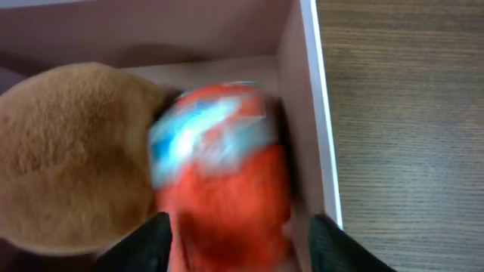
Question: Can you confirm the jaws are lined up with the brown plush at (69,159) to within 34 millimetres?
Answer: Nope

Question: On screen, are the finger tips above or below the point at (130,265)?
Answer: Above

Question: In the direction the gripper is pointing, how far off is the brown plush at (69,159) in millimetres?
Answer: 18

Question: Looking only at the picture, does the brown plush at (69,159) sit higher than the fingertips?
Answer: Yep

